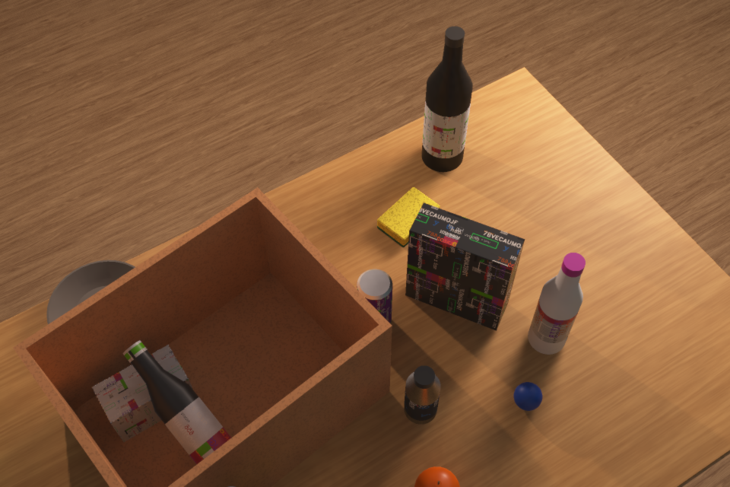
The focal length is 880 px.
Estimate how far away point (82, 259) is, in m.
2.396
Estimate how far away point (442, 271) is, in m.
1.328
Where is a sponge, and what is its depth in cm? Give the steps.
Position in the image: (403, 216)
Edge pixels: (388, 236), (425, 194)
Span in pixels = sqrt((425 - 388)^2 + (236 - 194)^2) = 56 px
Physical span ≈ 10.1 cm
Distance = focal length * physical span / span in pixels = 880 * 10.1 / 56 = 158.7 cm
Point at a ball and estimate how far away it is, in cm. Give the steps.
Position in the image: (528, 396)
Edge pixels: (518, 386), (537, 406)
Span in pixels = sqrt((537 - 518)^2 + (406 - 386)^2) = 28 px
Physical span ≈ 4.1 cm
Distance = focal length * physical span / span in pixels = 880 * 4.1 / 28 = 128.9 cm
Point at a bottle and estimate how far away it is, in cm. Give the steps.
Position in the image: (557, 307)
Edge pixels: (539, 296), (578, 309)
Span in pixels = sqrt((578 - 539)^2 + (309 - 296)^2) = 41 px
Physical span ≈ 5.8 cm
Distance = focal length * physical span / span in pixels = 880 * 5.8 / 41 = 124.5 cm
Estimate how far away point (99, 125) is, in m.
2.653
